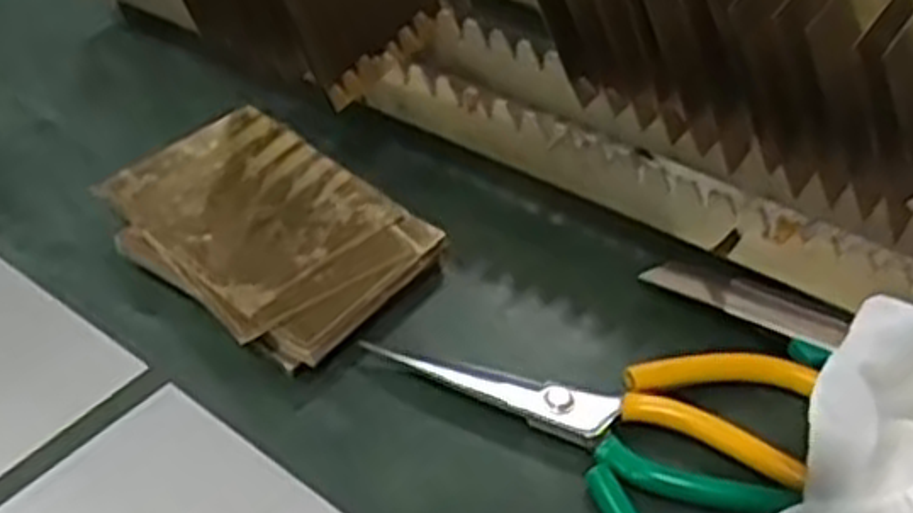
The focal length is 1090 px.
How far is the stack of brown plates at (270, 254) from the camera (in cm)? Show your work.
Endpoints: (147, 156), (377, 312)
True size ≈ 11.2 cm
Size in the image = sqrt((377 - 147)^2 + (312 - 156)^2) = 278 px
Depth = focal length * true size / size in the image = 1090 * 11.2 / 278 = 43.9 cm
